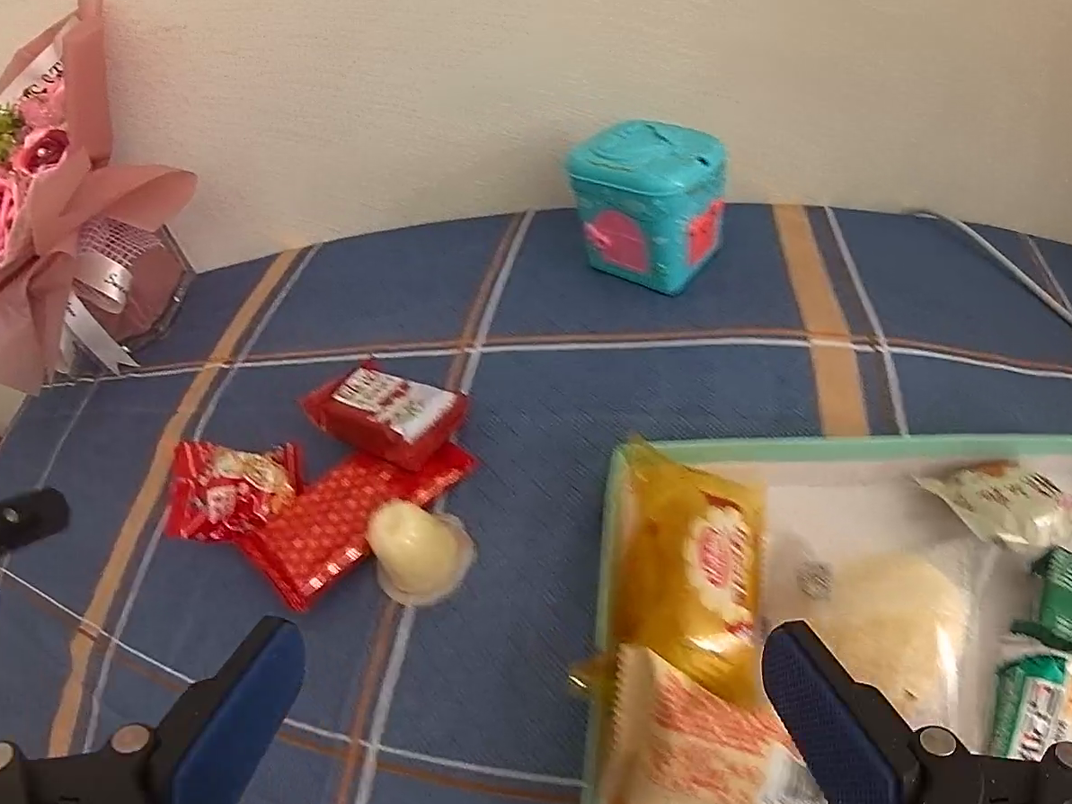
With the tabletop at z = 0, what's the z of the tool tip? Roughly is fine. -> 98 millimeters
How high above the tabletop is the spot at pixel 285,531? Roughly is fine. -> 22 millimeters
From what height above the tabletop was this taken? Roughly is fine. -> 223 millimeters
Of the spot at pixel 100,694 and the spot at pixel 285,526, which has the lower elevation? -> the spot at pixel 100,694
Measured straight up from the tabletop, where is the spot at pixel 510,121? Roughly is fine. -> 75 millimeters
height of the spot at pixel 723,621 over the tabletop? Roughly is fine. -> 47 millimeters
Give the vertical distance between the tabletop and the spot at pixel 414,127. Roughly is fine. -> 85 millimeters
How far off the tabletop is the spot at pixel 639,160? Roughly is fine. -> 81 millimeters
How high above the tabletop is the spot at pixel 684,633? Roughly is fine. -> 48 millimeters
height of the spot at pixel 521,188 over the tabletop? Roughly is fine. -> 17 millimeters
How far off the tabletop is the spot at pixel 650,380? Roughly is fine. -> 0 millimeters
